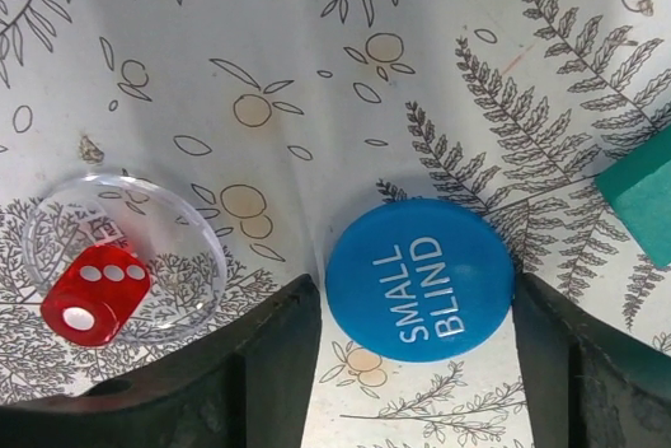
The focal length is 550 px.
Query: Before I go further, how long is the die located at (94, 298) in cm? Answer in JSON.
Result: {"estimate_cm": 2.4}
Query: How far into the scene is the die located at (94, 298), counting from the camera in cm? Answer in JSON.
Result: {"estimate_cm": 12.5}
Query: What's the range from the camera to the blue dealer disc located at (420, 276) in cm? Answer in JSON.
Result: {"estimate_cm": 14.2}
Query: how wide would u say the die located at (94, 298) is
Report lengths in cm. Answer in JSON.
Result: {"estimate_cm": 1.7}
